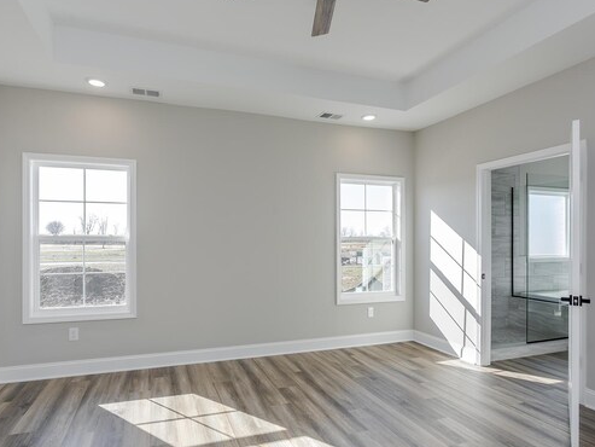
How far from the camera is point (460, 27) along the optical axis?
308 cm

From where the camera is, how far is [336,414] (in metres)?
2.73

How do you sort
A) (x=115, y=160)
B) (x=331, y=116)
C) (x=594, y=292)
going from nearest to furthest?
(x=594, y=292), (x=115, y=160), (x=331, y=116)

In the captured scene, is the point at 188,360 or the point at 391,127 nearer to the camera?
the point at 188,360

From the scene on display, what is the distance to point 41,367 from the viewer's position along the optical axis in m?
3.23

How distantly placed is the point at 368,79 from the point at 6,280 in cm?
413

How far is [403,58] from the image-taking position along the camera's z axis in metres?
3.58

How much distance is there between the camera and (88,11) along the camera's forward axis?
2.70m

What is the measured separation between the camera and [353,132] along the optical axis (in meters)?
4.66

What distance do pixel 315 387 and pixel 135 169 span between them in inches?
109

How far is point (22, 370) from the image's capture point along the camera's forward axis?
3.18 metres

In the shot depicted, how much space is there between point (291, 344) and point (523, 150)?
3.12 metres

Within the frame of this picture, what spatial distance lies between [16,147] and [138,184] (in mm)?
1112

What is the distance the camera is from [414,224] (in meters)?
4.95

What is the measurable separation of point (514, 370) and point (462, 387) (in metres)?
0.90

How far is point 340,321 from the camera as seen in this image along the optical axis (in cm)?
450

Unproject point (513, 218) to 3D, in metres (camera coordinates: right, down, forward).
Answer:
(2.80, -0.07, 4.90)

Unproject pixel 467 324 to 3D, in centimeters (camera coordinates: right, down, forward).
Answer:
(187, 112, 410)

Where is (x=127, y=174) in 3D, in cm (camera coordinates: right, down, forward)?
(-177, -51, 365)

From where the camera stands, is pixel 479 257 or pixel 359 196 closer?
pixel 479 257

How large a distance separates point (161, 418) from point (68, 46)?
9.94 feet

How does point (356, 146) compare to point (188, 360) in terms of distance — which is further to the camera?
point (356, 146)

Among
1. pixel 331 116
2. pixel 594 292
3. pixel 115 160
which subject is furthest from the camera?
pixel 331 116
